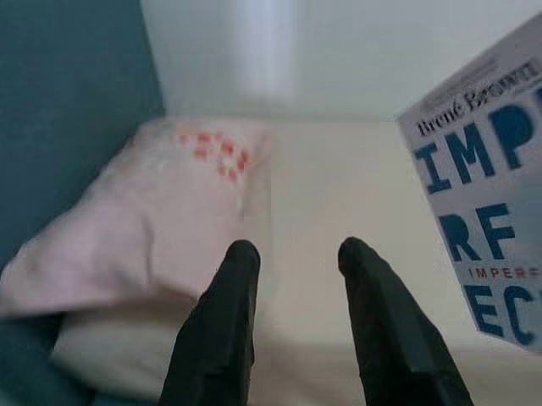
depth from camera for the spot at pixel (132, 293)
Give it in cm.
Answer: around 49.6 centimetres
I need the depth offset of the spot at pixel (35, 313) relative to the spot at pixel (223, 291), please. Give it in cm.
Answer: around 41.6 centimetres
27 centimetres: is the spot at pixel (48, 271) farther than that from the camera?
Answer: yep
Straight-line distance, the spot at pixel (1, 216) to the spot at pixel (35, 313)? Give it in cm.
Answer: around 15.0 centimetres
